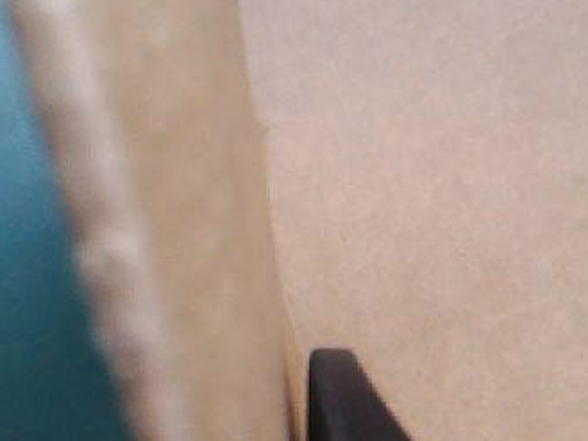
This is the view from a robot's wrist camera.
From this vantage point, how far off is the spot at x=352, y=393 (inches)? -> 4.1 inches
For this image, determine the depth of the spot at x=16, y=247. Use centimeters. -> 22.7 centimeters
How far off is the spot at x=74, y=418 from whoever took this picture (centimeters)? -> 22.9 centimeters
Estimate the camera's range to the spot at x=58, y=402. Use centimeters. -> 22.9 centimeters
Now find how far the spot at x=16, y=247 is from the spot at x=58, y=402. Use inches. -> 1.6 inches
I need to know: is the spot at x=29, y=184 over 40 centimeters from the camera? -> no
